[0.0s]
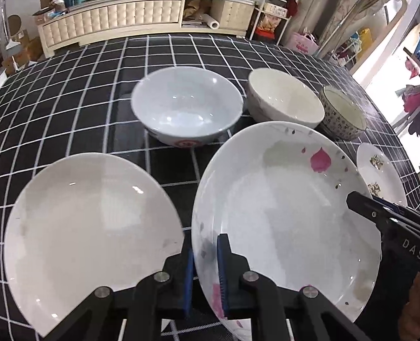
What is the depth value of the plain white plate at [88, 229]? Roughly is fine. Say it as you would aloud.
Fourteen centimetres
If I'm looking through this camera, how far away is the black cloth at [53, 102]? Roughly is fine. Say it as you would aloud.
Twenty-two centimetres
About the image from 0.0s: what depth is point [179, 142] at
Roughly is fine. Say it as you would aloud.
Seventeen centimetres
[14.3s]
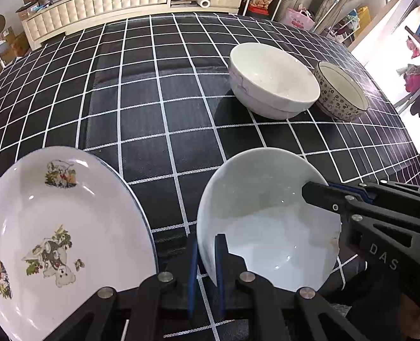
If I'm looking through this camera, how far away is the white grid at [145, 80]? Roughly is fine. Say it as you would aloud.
Twenty-two centimetres
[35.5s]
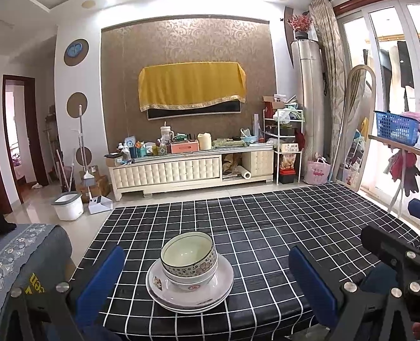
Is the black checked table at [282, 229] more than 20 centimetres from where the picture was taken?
Yes
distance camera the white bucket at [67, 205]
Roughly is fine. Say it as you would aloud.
One hundred thirty-seven centimetres
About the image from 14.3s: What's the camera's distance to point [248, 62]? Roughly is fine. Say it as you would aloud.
Twenty-one centimetres
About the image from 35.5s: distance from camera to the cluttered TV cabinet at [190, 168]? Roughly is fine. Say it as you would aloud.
One hundred eighty-seven centimetres
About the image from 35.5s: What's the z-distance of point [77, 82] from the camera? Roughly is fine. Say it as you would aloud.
One hundred seventy-three centimetres
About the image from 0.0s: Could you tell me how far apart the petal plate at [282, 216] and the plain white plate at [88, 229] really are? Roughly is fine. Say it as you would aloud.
Seventeen centimetres
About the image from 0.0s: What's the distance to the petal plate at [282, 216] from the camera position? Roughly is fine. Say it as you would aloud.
Seventeen centimetres
